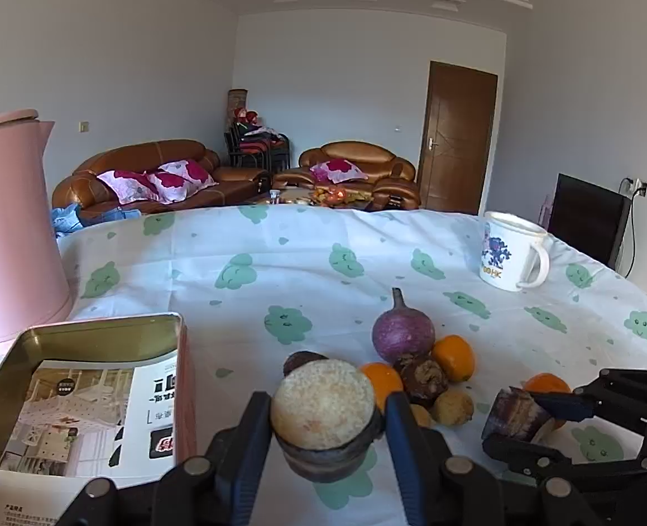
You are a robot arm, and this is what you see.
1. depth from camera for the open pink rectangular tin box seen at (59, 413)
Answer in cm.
17.4 cm.
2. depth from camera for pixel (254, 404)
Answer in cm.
10.2 cm.
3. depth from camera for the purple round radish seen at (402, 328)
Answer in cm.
25.4 cm.
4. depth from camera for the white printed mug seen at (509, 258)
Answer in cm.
42.1 cm.
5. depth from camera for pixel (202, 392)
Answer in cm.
22.2 cm.
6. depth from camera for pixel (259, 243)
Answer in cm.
44.4 cm.
